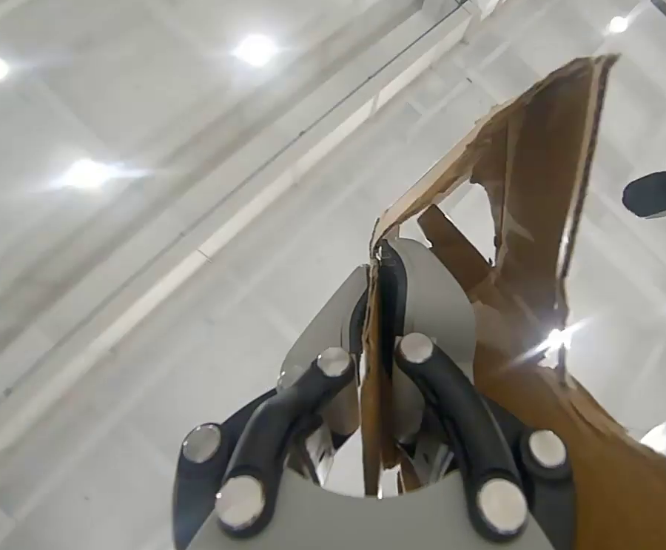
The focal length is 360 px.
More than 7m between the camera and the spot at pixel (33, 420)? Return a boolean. false
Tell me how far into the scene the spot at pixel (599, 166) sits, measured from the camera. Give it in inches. 142.4in
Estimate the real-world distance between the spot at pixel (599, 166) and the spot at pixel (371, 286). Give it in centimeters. 477.1cm
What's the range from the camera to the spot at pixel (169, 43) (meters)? 3.598m
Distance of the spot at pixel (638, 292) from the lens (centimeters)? 335.1cm
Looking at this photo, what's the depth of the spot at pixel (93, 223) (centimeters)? 363.6cm
